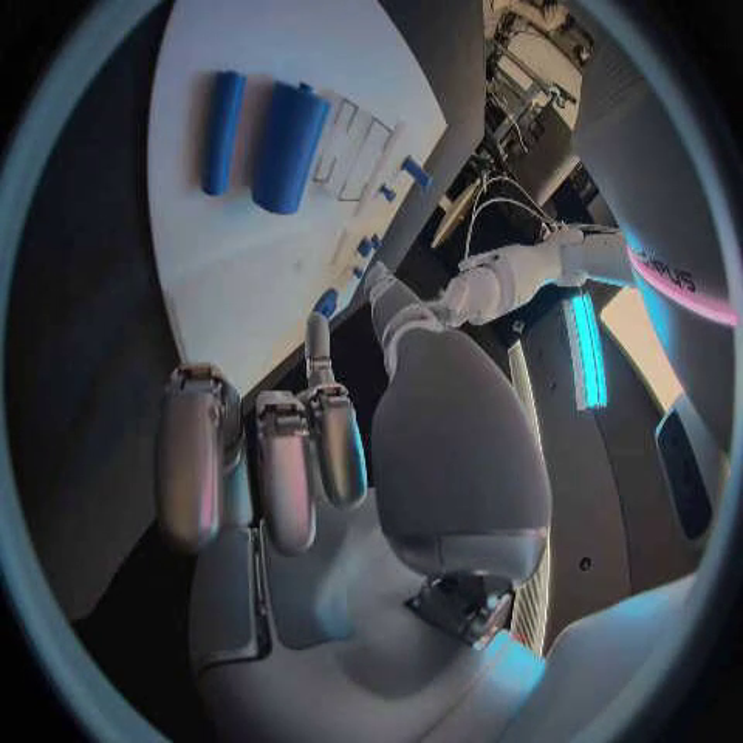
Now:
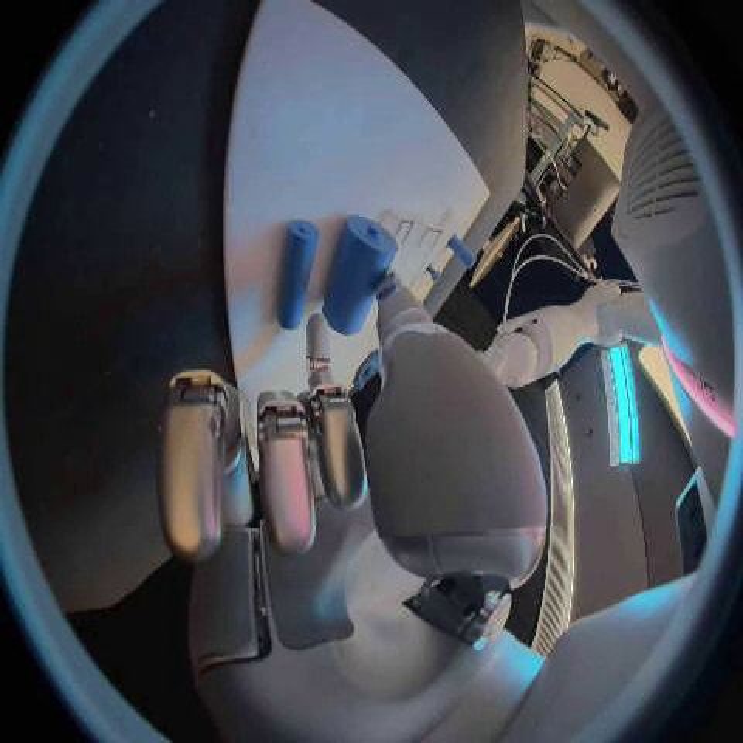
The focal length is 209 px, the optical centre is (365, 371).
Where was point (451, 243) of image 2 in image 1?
[407, 165]
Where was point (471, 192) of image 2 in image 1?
[427, 115]
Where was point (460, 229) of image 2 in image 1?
[416, 153]
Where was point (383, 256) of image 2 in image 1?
[317, 100]
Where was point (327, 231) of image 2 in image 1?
[260, 92]
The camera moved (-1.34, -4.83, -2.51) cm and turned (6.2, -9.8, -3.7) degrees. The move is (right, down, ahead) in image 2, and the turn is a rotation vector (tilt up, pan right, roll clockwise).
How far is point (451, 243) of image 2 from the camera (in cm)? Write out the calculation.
In image 1: (407, 165)
Lens distortion: too large to triangulate
Estimated depth ≈ 25.6 cm
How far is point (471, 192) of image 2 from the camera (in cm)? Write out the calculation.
In image 1: (427, 115)
Lens distortion: too large to triangulate
Estimated depth ≈ 21.4 cm
